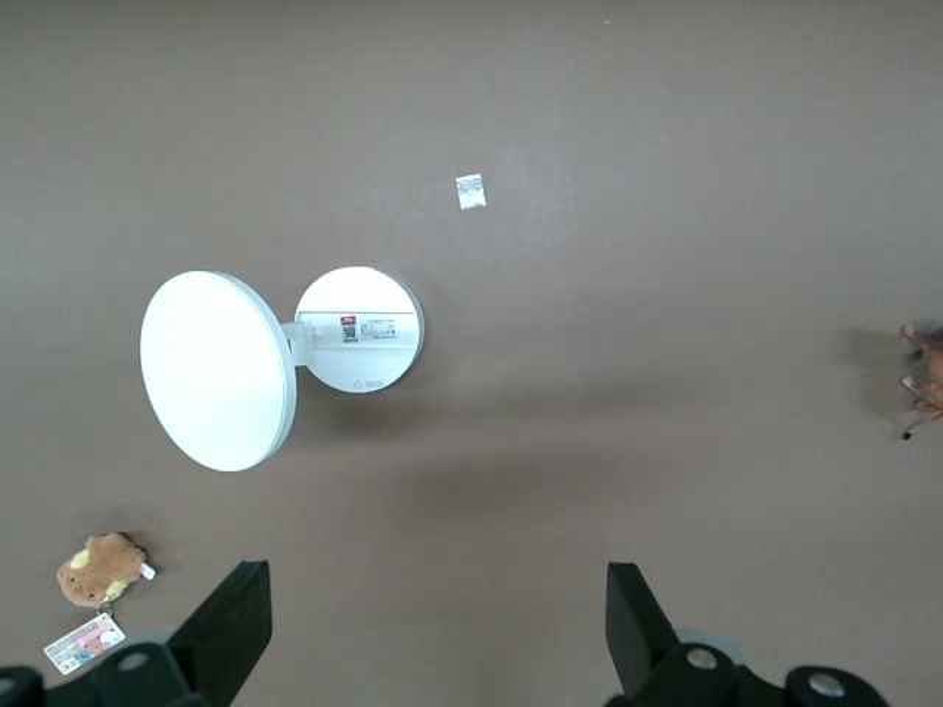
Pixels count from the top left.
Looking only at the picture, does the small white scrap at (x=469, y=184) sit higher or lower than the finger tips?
higher
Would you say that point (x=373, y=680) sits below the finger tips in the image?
yes
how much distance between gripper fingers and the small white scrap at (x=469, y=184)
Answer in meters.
0.435 meters
